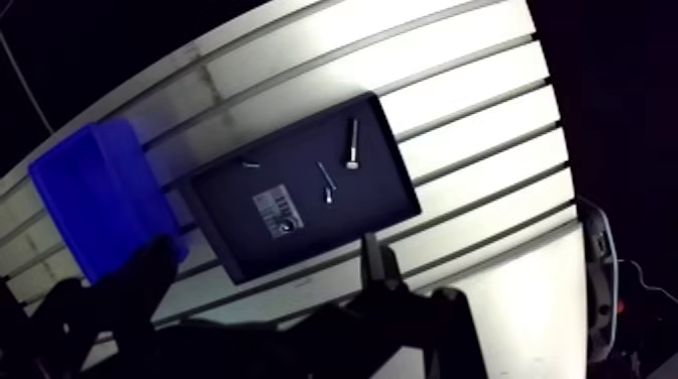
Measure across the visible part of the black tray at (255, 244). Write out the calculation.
Real span ≈ 20.8 cm
Edge pixels: (203, 230), (399, 151)
Span in the image = √((399 - 203)² + (230 - 151)²) = 211 px
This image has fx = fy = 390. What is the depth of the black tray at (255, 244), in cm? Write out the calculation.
Distance = focal length · real span / span in the image = 390 · 20.8 / 211 = 38.4 cm
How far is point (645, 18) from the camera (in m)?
1.10
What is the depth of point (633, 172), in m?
1.32
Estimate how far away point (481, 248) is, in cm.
42.2
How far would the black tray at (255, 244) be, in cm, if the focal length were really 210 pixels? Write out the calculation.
Distance = focal length · real span / span in the image = 210 · 20.8 / 211 = 20.7 cm
